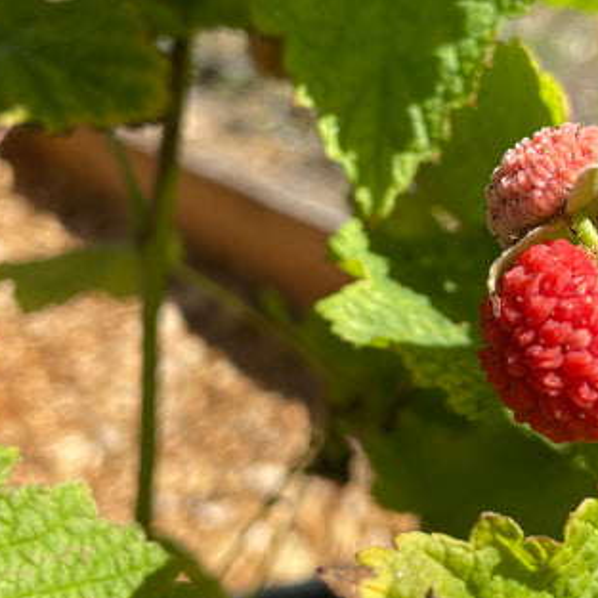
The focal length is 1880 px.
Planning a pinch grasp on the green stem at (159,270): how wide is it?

0.4 centimeters

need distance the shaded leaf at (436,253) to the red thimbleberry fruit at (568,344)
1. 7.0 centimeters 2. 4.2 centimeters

1

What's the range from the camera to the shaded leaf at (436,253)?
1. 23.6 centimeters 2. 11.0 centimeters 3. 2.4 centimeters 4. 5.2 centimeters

1

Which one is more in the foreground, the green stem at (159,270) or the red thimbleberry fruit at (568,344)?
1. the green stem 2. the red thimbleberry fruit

2

